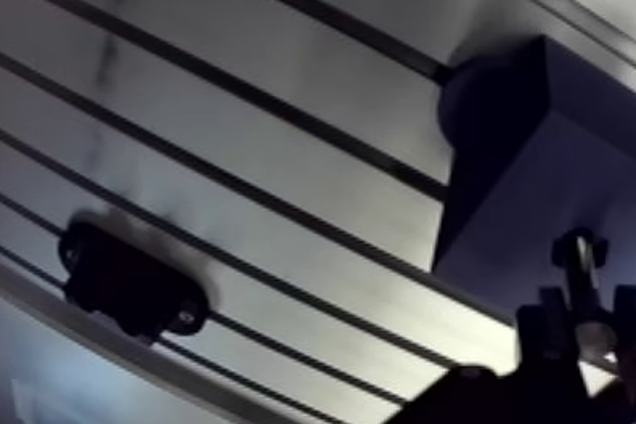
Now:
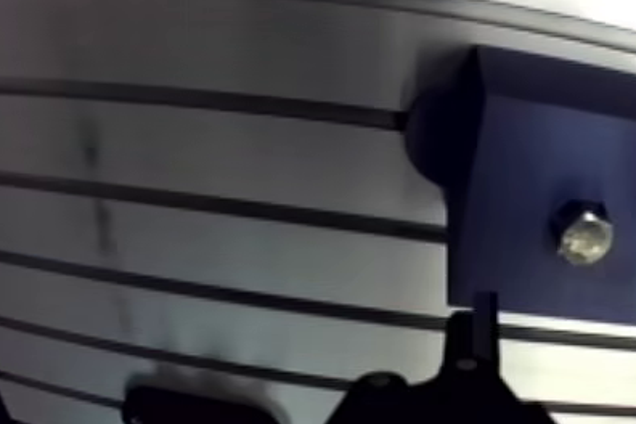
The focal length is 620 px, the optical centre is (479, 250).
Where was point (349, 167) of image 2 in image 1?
[372, 96]
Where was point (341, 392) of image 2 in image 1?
[279, 293]
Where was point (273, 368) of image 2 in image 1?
[222, 249]
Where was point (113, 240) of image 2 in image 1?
[112, 77]
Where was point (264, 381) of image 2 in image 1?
[208, 257]
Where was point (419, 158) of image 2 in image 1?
[447, 117]
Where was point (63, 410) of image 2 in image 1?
[1, 219]
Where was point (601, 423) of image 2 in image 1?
hidden
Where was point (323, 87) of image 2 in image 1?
[379, 13]
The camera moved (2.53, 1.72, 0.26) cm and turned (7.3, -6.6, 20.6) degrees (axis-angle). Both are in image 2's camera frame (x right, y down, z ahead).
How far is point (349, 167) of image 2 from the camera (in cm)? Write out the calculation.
Same point in image 1: (372, 96)
Lens distortion: small
Without the rotation = (372, 96) rotated by (-7.3, 6.6, -20.6) degrees = (413, 211)
Disparity in x = 413 - 349 = 64 px
Pixels from centre = 413 - 479 = -66 px
Depth = (focal length * move right - pixels from centre * move ahead) / disparity = (620 * 2.53 - (-66) * 0.26) / 64 = (1568.6 - (-17.16)) / 64 = 1585.76 / 64 = 24.8 cm
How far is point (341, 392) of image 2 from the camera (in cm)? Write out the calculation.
Same point in image 1: (279, 293)
Lens distortion: too large to triangulate
Estimated depth ≈ 32.3 cm
